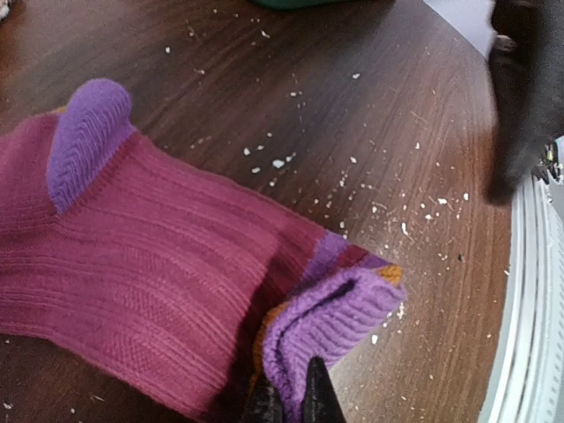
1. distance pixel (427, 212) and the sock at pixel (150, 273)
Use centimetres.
15.1 centimetres
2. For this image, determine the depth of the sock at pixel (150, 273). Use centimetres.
7.9 centimetres
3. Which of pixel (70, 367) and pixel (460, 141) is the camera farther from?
pixel (460, 141)
